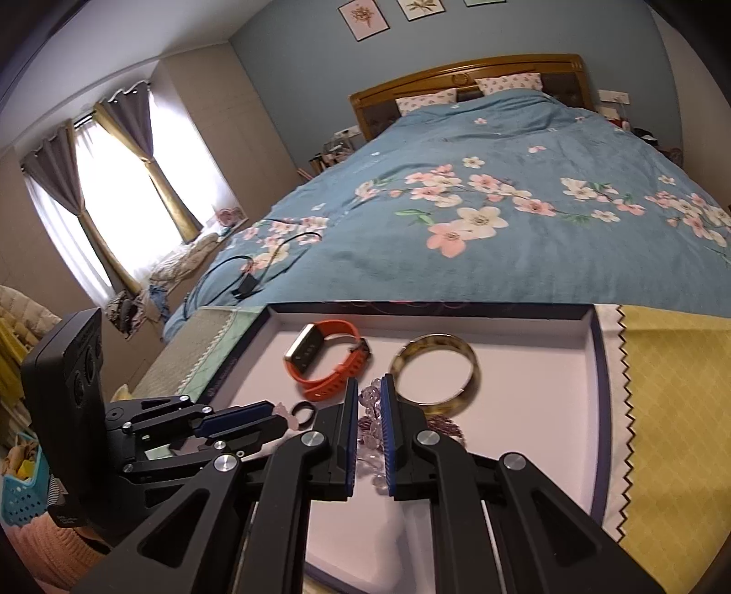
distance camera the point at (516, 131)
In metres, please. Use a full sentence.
Measured from the camera, the point at (516, 131) is 0.922 meters away.

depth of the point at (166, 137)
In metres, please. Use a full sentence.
The z-distance from the camera to the point at (166, 137) is 1.645 meters.

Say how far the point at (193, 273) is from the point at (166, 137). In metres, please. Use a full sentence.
The segment joining the point at (193, 273) and the point at (166, 137) has a length of 1.371 meters.

